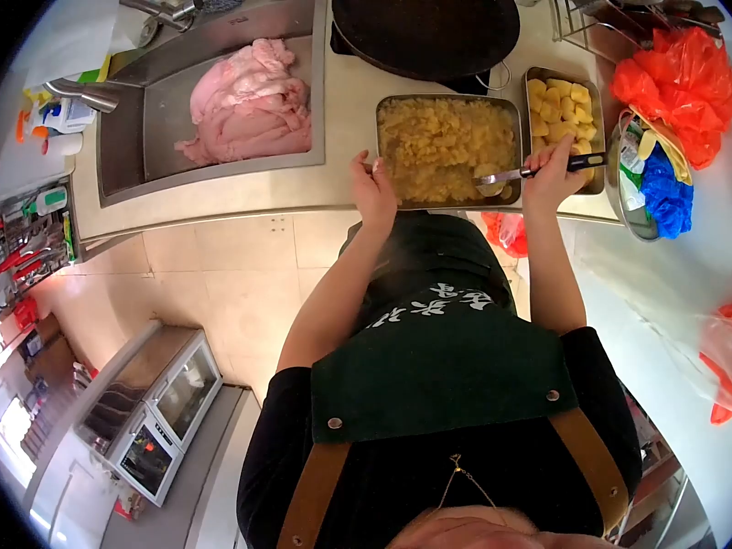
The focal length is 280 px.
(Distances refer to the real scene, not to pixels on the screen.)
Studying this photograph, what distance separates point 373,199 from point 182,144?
61.7 centimetres

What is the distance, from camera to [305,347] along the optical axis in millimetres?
322

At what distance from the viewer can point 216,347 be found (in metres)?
1.616

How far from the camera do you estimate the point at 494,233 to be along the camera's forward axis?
106.0 cm

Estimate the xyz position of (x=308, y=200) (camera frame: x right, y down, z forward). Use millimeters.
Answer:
(-107, -138, 505)

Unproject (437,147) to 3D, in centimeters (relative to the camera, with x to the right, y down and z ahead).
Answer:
(11.9, -21.7, 43.4)

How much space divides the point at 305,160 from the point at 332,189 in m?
0.076

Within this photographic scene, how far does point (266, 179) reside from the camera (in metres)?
0.489

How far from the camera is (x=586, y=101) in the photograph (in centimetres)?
35.5

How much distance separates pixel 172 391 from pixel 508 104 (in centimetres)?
203.0

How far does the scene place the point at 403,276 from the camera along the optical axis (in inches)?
17.50

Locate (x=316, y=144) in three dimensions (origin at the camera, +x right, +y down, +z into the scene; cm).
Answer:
(-9.2, -23.4, 46.5)

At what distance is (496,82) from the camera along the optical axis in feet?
1.293

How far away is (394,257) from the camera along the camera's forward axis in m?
0.499

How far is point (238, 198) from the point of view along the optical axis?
1.639ft
